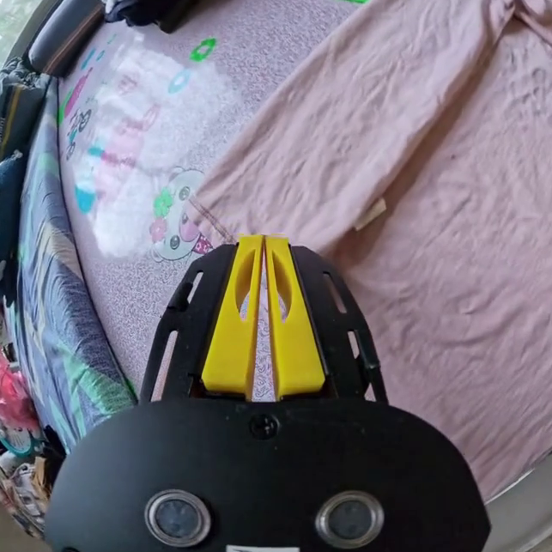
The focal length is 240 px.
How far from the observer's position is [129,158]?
0.913 ft

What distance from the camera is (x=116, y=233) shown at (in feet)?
0.931

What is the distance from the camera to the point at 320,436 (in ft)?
0.164

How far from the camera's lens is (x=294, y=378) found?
6.8 cm

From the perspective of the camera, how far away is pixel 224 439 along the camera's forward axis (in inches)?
1.92

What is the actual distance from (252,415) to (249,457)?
11 millimetres

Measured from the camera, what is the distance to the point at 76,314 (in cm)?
27.9

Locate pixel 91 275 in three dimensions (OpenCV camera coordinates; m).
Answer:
(-0.280, 0.008, 0.304)

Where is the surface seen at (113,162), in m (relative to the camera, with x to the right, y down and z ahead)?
(-0.245, -0.161, 0.284)

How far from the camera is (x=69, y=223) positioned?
0.332m

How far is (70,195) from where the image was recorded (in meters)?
0.337

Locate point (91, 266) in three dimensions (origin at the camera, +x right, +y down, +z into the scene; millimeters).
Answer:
(-280, -5, 304)

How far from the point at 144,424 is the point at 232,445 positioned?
0.022m

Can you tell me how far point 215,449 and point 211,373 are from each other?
0.079ft

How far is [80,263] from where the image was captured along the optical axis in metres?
0.315

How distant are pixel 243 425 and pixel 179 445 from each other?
1.6cm
